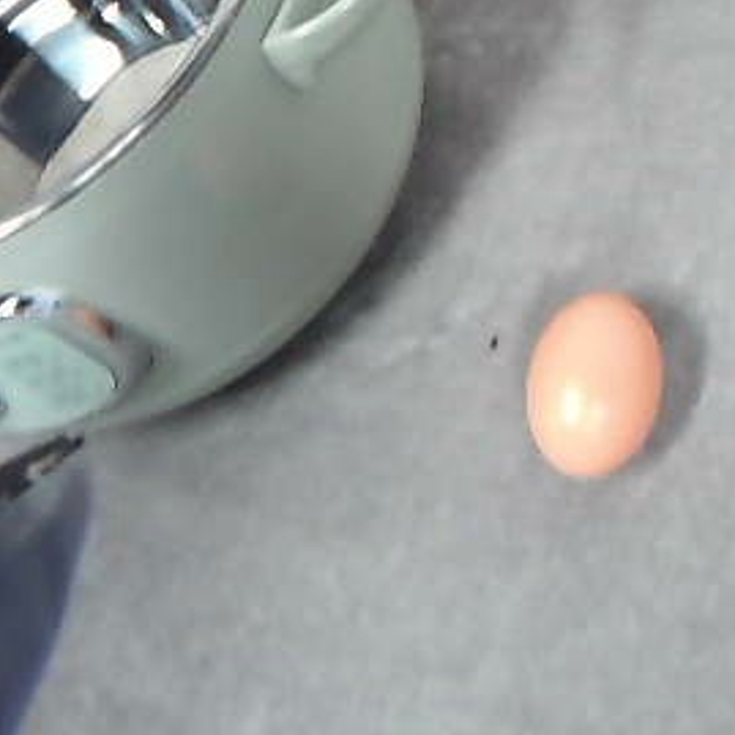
estimated width of the egg = 0.04 metres
